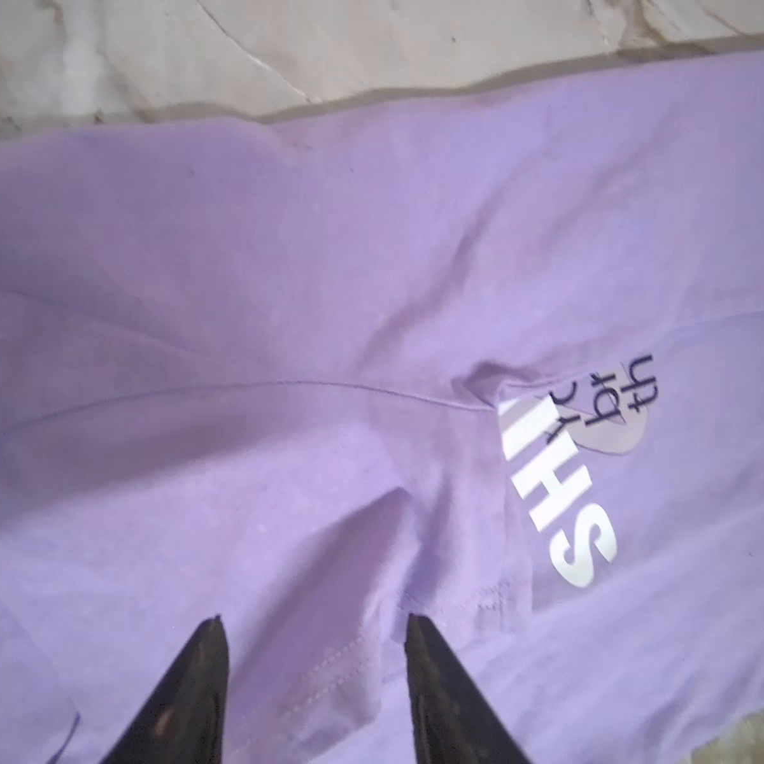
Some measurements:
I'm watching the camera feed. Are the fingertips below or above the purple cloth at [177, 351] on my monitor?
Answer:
below
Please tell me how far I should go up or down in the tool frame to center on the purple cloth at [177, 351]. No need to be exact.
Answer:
0.04 meters up
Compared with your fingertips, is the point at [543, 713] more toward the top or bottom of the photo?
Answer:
bottom
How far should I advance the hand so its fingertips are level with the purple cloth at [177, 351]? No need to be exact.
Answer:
approx. 0.07 meters
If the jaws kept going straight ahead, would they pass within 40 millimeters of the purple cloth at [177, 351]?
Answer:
no
